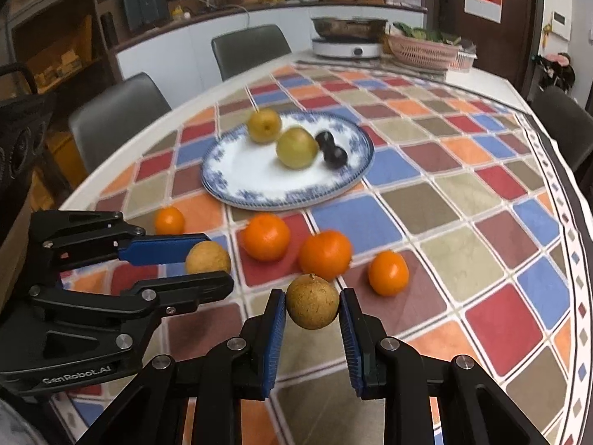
> Going from the bottom of the image toward the top, which do you get to later: the small brown fruit at column 311, row 298 or the yellow fruit at column 263, row 125?
Options: the small brown fruit | the yellow fruit
the yellow fruit
> If only a small patch of counter is free, is the yellow fruit at column 263, row 125 the better one to put there rather than the small brown fruit at column 311, row 298?
Options: no | yes
no
> Would a photo of the small brown fruit at column 311, row 298 taken from the same distance as one of the yellow fruit at column 263, row 125 show it smaller?
Options: no | yes
yes
> If the small brown fruit at column 311, row 298 and the yellow fruit at column 263, row 125 swapped places, would the small brown fruit at column 311, row 298 end up closer to the camera than it is now?
Options: no | yes
no
